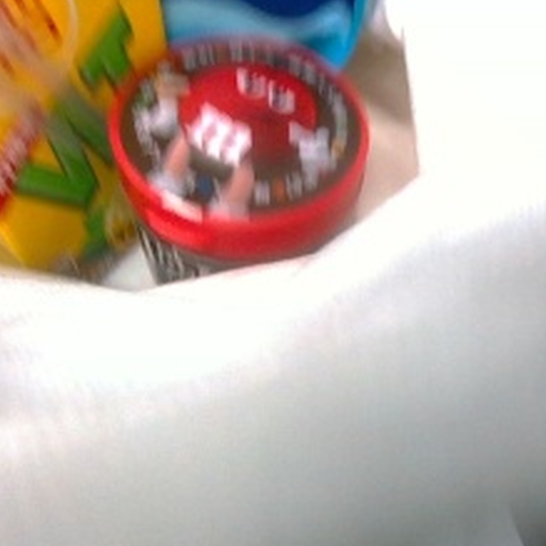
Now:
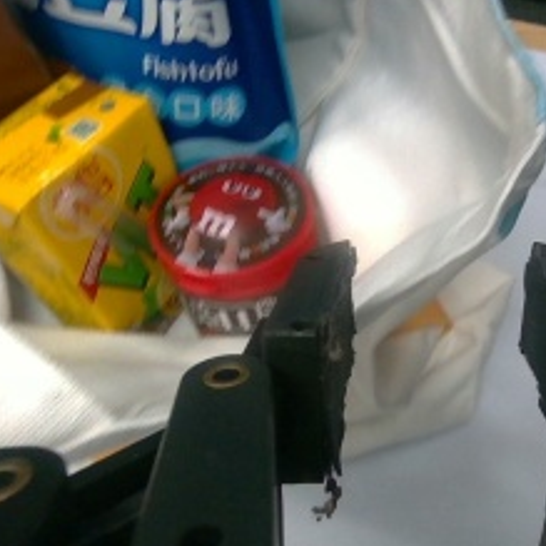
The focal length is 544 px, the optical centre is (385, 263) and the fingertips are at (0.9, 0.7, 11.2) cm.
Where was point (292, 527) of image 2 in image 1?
out of view
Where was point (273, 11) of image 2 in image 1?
out of view
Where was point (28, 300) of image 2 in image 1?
out of view
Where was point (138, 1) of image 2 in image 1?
out of view
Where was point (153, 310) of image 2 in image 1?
[96, 241]
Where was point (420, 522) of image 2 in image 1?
out of view
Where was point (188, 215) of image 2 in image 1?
[176, 113]
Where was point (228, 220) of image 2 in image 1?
[238, 135]
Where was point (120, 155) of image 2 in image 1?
out of view
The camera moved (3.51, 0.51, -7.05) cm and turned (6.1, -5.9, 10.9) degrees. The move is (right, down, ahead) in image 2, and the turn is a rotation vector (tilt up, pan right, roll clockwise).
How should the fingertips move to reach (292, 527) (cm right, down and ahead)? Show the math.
Same point in image 1: out of view, so can't triangulate
Depth by eye ~ 21.4 cm
Right of the camera = (x - centre x) * depth / focal length = (292 - 385) * 21.4 / 544 = -3.7 cm
Down from the camera = (y - centre y) * depth / focal length = (527 - 263) * 21.4 / 544 = 10.4 cm
Offset = (right, down, depth) - fingertips = (-3.7, 10.4, 21.4) - (0.9, 0.7, 11.2) = (-4.6, 9.7, 10.2) cm
Between the fingers? no
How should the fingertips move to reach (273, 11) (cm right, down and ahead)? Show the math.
Same point in image 1: out of view, so can't triangulate
Depth by eye ~ 19.6 cm
Right of the camera = (x - centre x) * depth / focal length = (273 - 385) * 19.6 / 544 = -4.0 cm
Down from the camera = (y - centre y) * depth / focal length = (11 - 263) * 19.6 / 544 = -9.1 cm
Offset = (right, down, depth) - fingertips = (-4.0, -9.1, 19.6) - (0.9, 0.7, 11.2) = (-4.9, -9.8, 8.4) cm
Between the fingers? no
